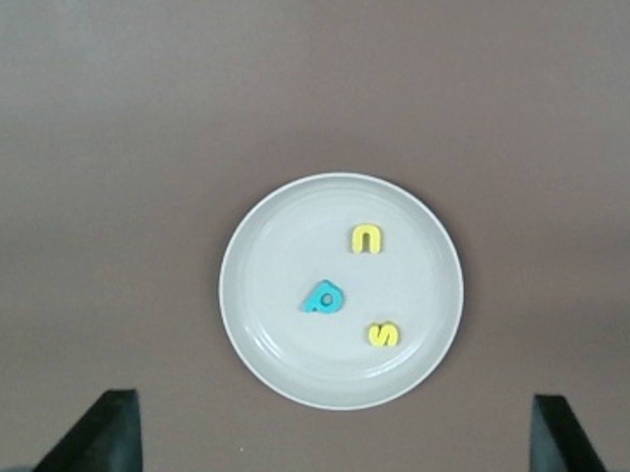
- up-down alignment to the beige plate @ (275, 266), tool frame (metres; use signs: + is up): -0.068
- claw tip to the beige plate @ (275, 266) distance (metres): 0.401
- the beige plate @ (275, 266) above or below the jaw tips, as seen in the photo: above
